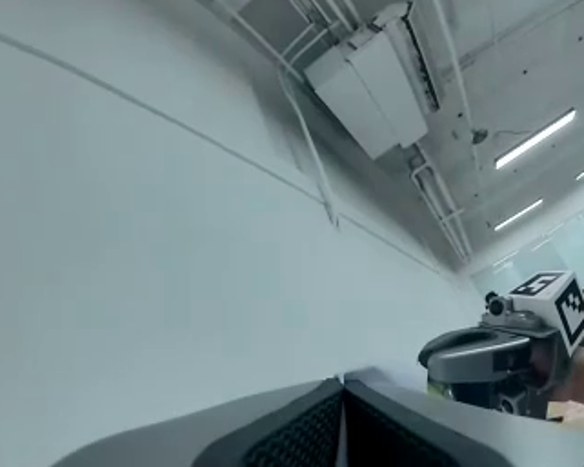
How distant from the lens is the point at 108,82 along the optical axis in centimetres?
55.6

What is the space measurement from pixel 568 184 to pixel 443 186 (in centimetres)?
524.5

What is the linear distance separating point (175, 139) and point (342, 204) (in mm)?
978

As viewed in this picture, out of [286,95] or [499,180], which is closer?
[286,95]

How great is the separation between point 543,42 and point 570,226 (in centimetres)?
492.0

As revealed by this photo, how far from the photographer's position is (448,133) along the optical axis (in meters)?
3.128

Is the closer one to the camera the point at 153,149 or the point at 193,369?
the point at 193,369

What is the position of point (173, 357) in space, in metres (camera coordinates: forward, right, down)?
(0.375, -0.177, 0.179)

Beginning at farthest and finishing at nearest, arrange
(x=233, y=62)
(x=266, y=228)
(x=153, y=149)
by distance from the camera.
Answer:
(x=233, y=62)
(x=266, y=228)
(x=153, y=149)

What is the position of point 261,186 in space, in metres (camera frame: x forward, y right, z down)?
(0.868, -0.099, -0.149)

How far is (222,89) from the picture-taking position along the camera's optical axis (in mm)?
1022

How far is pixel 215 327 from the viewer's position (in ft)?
1.512

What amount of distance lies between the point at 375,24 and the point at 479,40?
1.616 m

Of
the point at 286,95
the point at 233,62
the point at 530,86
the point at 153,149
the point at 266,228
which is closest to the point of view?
the point at 153,149

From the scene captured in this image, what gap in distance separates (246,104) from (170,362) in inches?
42.02

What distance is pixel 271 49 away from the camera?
135.3 centimetres

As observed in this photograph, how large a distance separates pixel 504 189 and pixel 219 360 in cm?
690.0

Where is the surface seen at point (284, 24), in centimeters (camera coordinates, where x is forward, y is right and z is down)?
(141.7, -7.8, -123.3)

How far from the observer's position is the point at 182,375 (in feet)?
1.208

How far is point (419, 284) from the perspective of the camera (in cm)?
187.3

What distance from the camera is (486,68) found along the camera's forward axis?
224.7cm

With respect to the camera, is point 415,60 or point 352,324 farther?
point 415,60

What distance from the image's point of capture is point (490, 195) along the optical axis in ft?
16.983
